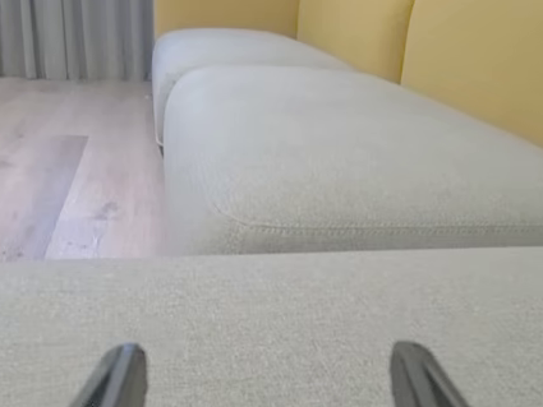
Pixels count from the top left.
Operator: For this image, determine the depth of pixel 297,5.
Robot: 2763 mm
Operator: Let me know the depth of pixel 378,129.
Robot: 903 mm
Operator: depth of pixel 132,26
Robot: 3570 mm
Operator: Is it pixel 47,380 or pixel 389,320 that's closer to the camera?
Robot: Pixel 47,380
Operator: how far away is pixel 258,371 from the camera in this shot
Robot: 279 mm
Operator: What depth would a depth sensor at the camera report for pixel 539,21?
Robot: 1107 mm
